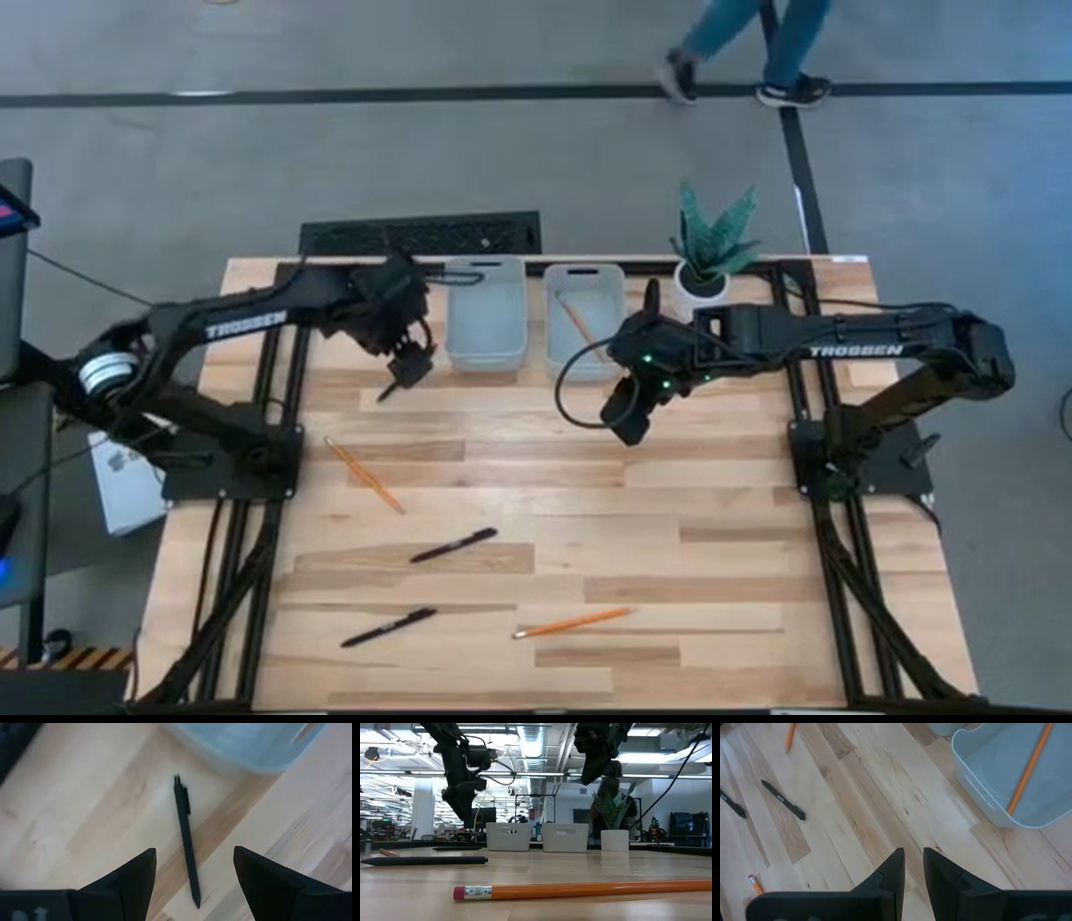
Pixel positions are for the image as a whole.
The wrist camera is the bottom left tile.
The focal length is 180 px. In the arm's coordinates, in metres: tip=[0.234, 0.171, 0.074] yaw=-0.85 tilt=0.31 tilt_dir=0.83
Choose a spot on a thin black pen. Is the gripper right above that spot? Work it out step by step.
Thin black pen: pixel (186, 833)
Going straight down, the gripper lands at: (190, 839)
Offset right in the image: about -0.005 m
Offset up in the image: about 0.006 m
Image right, in the arm's axes = (cos(yaw), sin(yaw)) = (cos(-0.85), sin(-0.85)) = (0.660, -0.751)
Image up, in the arm's axes = (-sin(yaw), cos(yaw)) = (0.751, 0.660)
Move = offset right * image right + offset up * image up = -0.005 * (0.660, -0.751) + 0.006 * (0.751, 0.660) = (0.001, 0.008) m
Target = tip + move = (0.234, 0.171) + (0.001, 0.008) = (0.235, 0.179) m
Length of the move = sqrt(0.001^2 + 0.008^2) = 0.008 m
Lined up (within 0.02 m)? 0.008 < 0.02, so yes
